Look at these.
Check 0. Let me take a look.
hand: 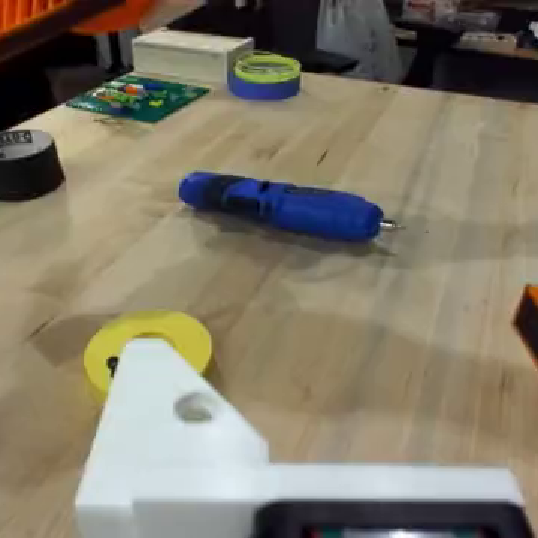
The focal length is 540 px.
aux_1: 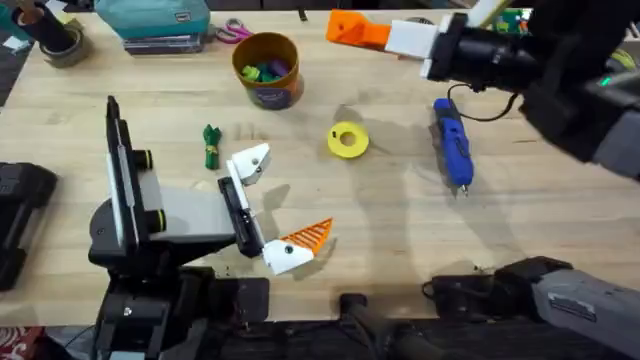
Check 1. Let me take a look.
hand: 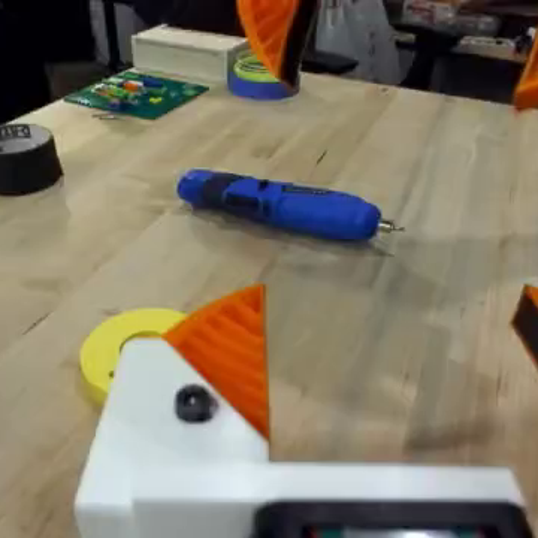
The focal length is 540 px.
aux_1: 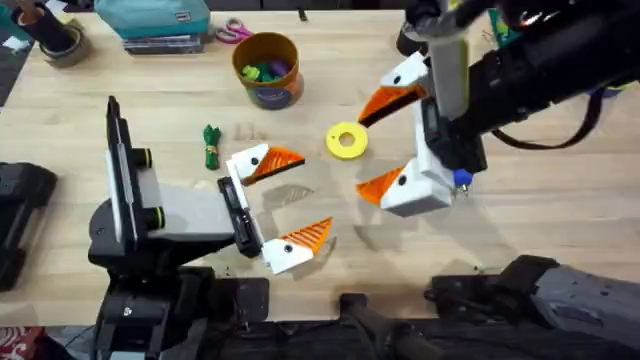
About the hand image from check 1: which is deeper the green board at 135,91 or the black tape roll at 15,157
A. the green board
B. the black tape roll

A

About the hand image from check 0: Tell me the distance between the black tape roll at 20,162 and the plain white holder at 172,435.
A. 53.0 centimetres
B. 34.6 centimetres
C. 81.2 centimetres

A

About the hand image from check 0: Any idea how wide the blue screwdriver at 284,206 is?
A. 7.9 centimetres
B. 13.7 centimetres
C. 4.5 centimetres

C

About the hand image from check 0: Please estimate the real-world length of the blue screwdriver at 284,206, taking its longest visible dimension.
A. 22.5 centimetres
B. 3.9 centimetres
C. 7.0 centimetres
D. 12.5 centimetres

A

